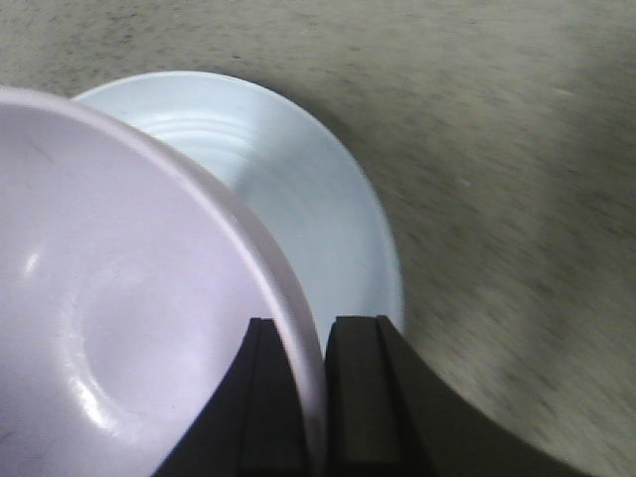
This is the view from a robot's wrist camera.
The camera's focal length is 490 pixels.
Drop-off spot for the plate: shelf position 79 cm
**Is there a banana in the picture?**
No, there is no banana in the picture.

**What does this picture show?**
A close-up view shows a pale lilac dish in front of a light blue plate on a mottled grey-brown surface, with dark gripper fingers at the bottom.

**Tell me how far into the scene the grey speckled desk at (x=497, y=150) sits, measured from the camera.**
24.8 cm

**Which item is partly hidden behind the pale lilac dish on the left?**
A pale blue plate

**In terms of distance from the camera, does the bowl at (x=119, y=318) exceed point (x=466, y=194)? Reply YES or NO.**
NO

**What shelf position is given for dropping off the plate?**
The shelf position given is 79 cm.

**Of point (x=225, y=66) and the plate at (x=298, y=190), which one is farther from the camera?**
Point (x=225, y=66)

